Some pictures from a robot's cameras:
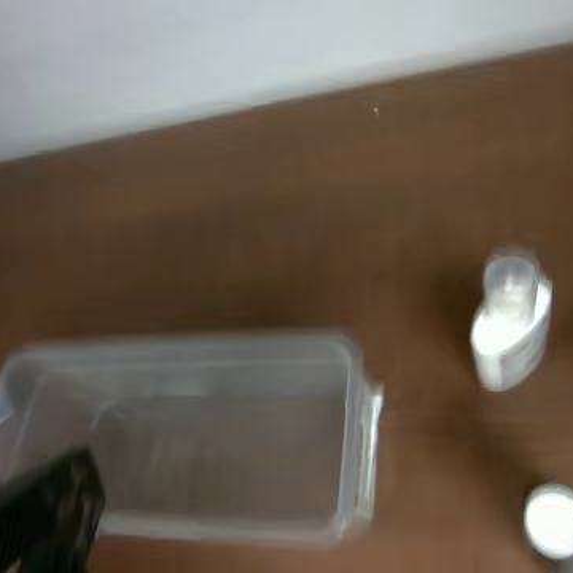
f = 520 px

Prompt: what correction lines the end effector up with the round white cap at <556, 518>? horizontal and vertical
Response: Shift 10.3 centimeters to the right and 14.1 centimeters down.

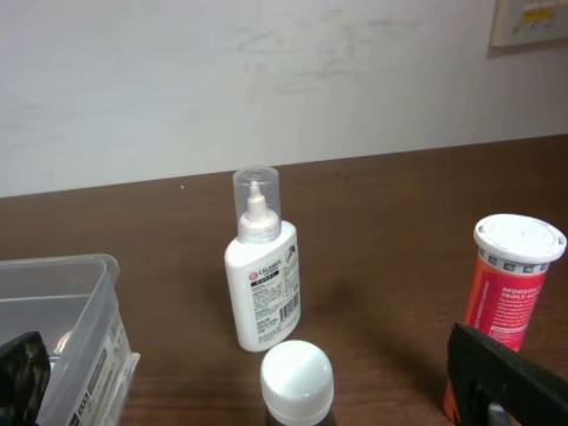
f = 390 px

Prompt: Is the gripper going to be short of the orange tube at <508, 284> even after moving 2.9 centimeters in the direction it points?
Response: Yes.

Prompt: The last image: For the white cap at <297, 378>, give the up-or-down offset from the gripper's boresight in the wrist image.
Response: Moving 5.1 centimeters down aligns it.

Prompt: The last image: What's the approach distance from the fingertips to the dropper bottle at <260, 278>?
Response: The dropper bottle at <260, 278>: 14.8 centimeters.

